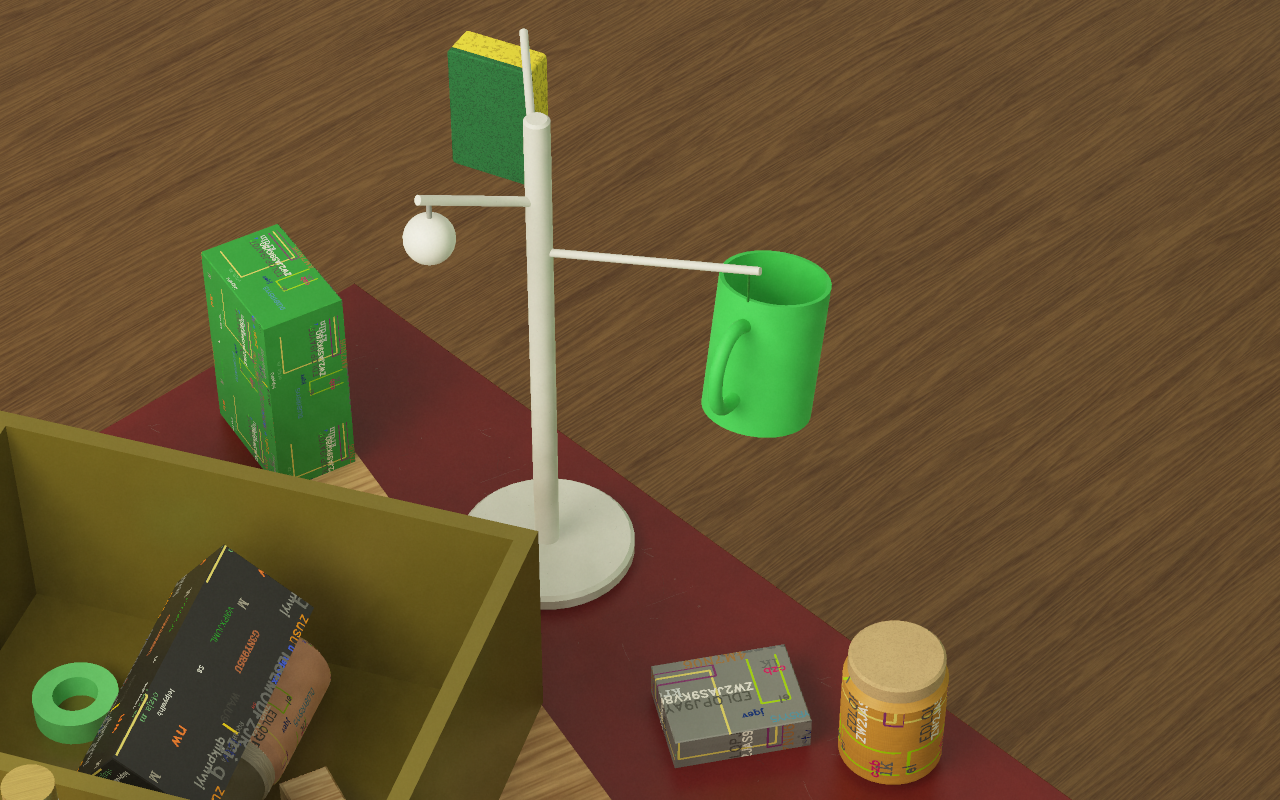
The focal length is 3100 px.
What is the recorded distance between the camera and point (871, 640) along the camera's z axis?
6.905ft

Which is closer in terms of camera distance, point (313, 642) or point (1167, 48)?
point (313, 642)

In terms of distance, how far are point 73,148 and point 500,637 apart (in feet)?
6.801

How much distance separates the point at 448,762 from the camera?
6.485 ft

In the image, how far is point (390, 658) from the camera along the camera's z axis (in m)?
2.192

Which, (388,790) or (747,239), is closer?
(388,790)

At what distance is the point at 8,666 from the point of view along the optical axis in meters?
2.213

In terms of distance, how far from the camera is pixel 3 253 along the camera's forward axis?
379.9cm

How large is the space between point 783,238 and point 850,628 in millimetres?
664

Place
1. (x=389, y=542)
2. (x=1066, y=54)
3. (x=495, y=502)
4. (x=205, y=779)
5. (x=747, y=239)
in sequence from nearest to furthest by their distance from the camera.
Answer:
(x=205, y=779), (x=389, y=542), (x=495, y=502), (x=747, y=239), (x=1066, y=54)

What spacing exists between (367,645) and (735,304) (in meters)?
0.371

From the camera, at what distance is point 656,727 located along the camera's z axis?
2177mm

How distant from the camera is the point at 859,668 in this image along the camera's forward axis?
2086 mm

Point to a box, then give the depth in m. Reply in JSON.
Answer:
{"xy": [730, 706], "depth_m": 2.155}

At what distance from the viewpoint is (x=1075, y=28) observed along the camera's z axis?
4154 mm

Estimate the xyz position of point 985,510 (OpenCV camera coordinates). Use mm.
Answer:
(387, 124, 3468)

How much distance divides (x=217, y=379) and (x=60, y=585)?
0.736ft

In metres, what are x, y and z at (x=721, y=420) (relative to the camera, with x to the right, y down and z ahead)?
(0.056, 0.014, 2.113)
